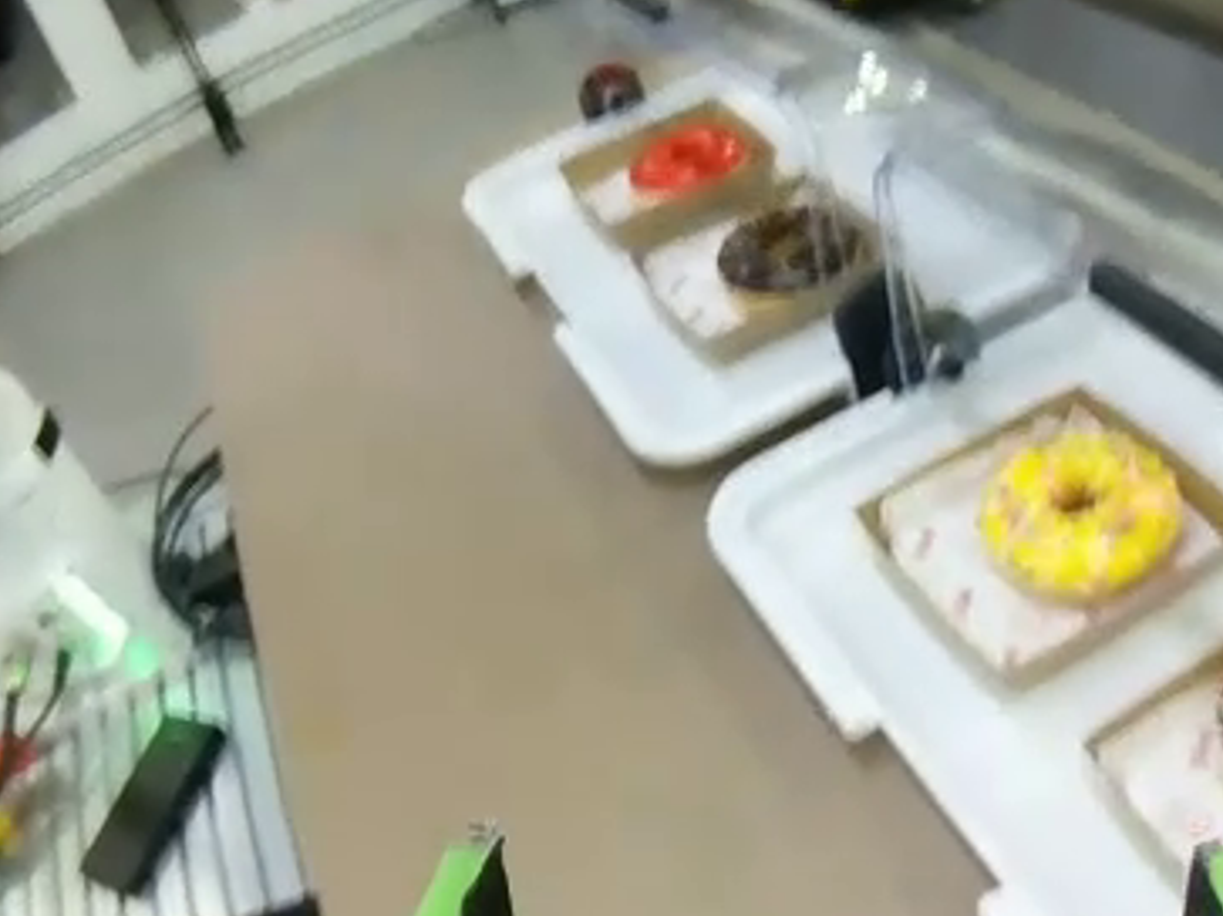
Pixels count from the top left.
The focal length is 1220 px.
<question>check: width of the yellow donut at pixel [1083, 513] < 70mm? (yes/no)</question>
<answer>No</answer>
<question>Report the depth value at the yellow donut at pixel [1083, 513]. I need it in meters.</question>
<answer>0.571m</answer>
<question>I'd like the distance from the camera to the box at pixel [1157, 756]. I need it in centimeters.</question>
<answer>48.5cm</answer>
